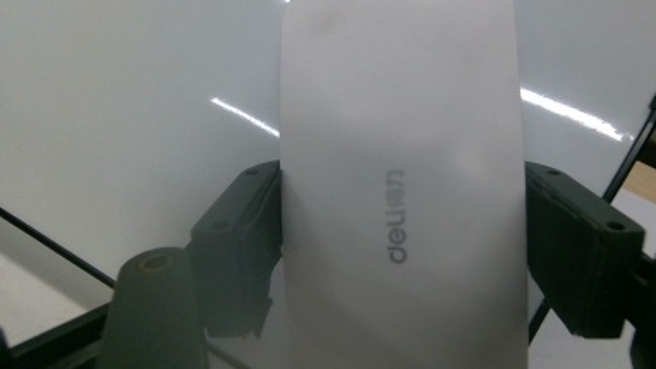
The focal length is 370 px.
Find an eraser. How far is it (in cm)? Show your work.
Position in the image: (399, 155)
Edges: (282, 168), (522, 164)
Apparent span = √((522 - 282)² + (168 - 164)²) = 240 px
True span ≈ 5.8 cm
Distance from the camera = focal length · true span / apparent span = 370 · 5.8 / 240 = 8.9 cm
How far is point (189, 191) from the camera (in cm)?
13.2
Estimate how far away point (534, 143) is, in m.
0.114
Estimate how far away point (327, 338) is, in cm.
9.0
